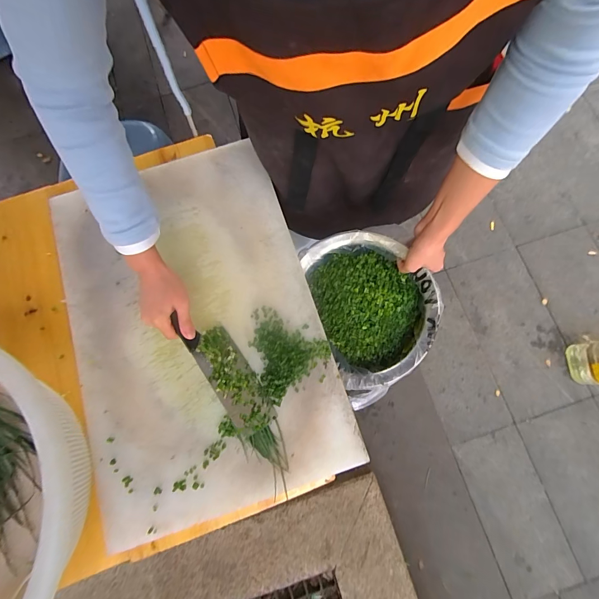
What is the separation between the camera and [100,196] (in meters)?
0.385

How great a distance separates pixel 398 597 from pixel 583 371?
901 millimetres

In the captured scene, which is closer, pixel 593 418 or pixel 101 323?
pixel 101 323

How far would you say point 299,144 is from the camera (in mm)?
461

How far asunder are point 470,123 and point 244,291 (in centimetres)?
38.5

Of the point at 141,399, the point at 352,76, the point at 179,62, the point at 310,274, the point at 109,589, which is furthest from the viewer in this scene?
the point at 179,62

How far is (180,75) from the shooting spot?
56.61 inches

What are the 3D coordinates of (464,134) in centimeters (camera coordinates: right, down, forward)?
(18.9, -18.9, 37.4)

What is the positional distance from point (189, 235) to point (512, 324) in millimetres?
1164

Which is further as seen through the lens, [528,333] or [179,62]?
[179,62]

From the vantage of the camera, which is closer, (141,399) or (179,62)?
(141,399)

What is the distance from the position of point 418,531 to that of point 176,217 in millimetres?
1142

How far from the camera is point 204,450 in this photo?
48.9cm

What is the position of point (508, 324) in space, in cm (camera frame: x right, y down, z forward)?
(76.1, 9.2, 118.7)

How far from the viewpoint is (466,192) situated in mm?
407

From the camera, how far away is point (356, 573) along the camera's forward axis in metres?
0.900

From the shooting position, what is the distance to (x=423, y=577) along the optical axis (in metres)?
0.992

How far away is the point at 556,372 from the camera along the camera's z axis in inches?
44.49

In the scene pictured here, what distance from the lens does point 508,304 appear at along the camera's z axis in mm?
1203

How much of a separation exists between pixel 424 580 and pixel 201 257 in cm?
115.6

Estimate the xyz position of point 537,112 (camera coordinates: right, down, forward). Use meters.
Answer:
(0.230, -0.180, 0.314)

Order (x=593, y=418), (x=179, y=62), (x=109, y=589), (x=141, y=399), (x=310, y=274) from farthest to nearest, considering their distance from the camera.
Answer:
(x=179, y=62), (x=593, y=418), (x=109, y=589), (x=310, y=274), (x=141, y=399)

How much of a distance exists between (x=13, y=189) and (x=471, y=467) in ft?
6.703
